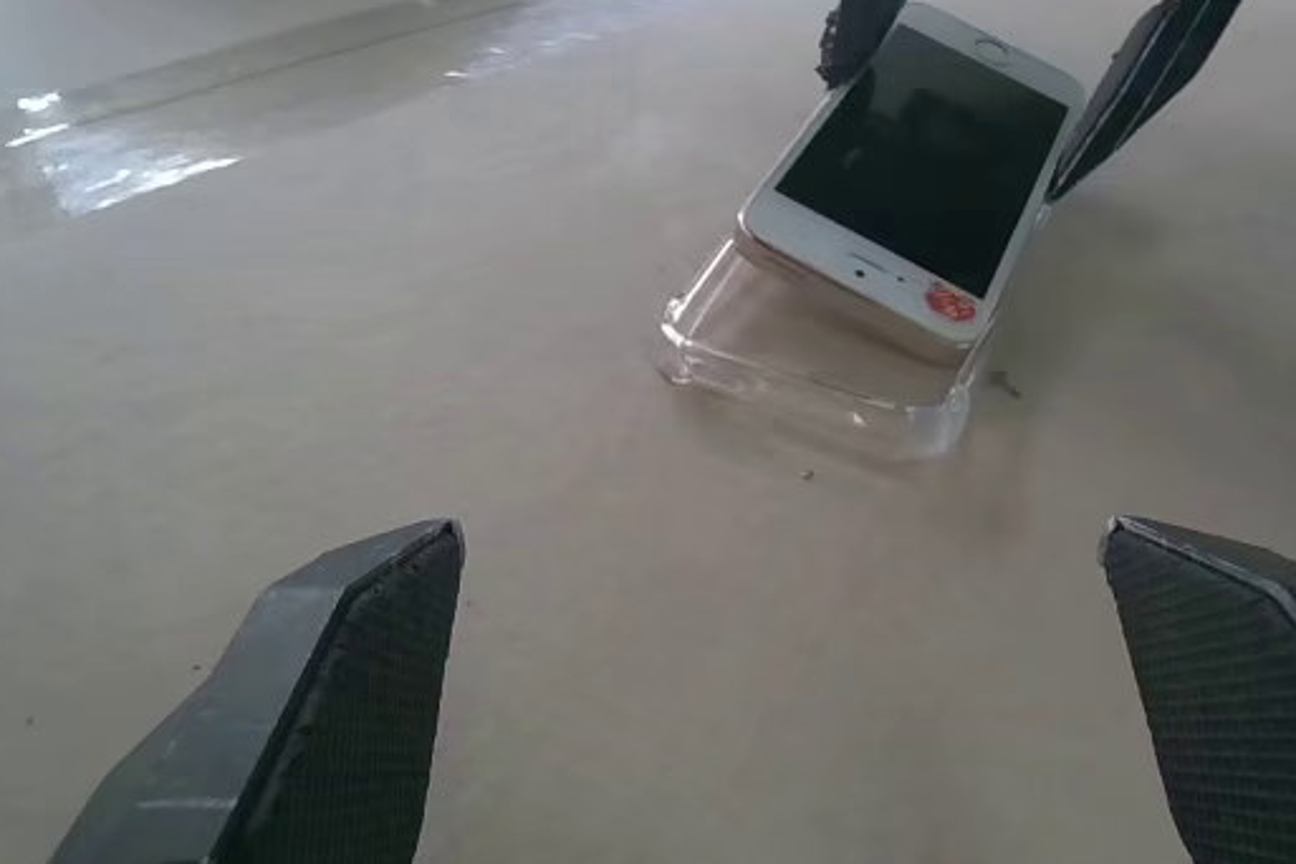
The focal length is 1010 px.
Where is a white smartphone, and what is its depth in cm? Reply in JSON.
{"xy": [908, 190], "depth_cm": 22.3}
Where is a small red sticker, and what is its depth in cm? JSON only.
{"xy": [953, 304], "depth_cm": 20.5}
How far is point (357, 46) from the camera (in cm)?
25.5
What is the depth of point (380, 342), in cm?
19.0
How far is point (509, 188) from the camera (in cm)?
23.1
